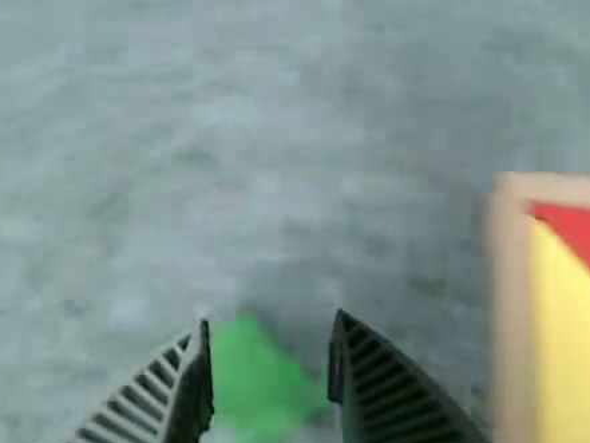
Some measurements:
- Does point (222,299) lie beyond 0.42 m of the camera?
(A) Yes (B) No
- (B)
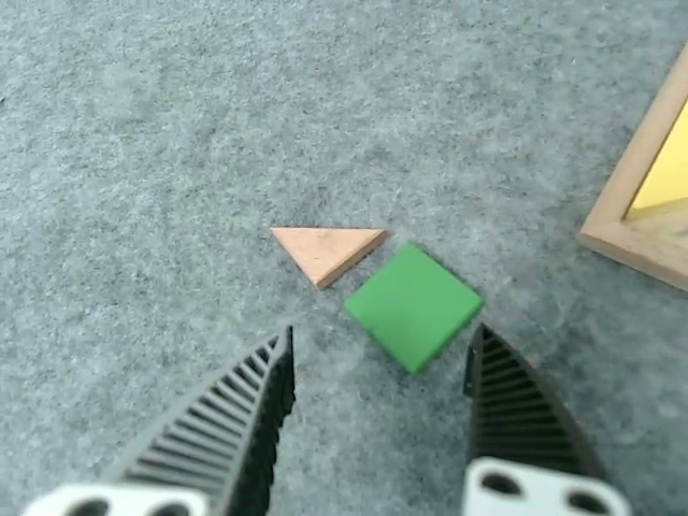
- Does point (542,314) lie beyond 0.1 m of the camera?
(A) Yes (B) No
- (A)
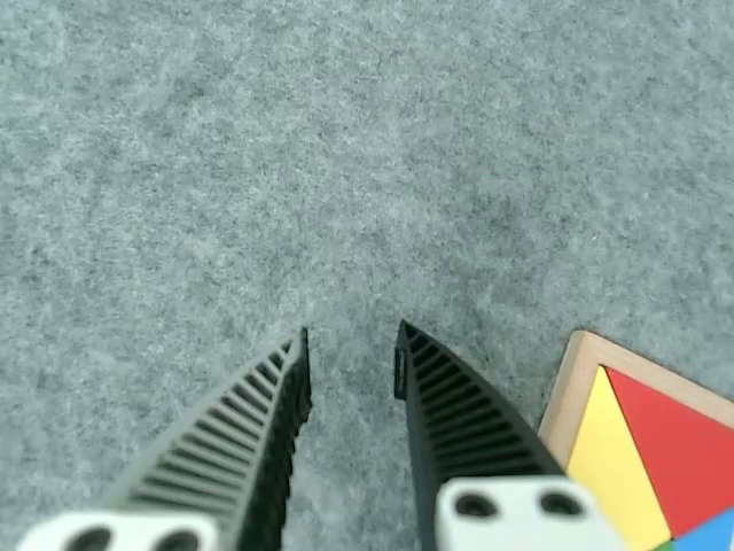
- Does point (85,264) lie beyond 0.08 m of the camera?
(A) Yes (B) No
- (A)
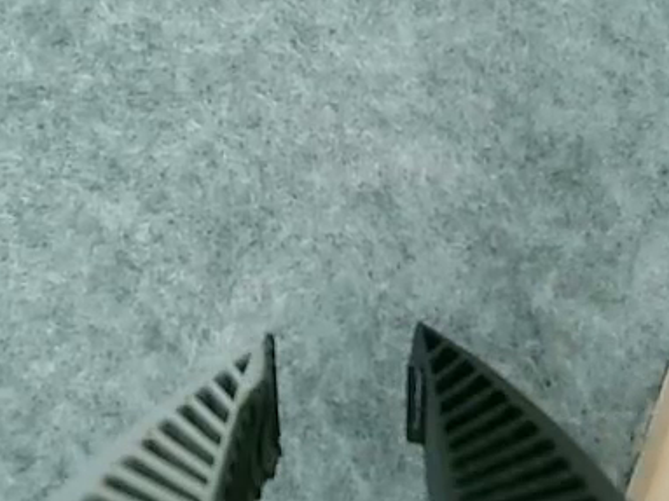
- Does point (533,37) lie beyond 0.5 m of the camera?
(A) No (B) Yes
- (A)
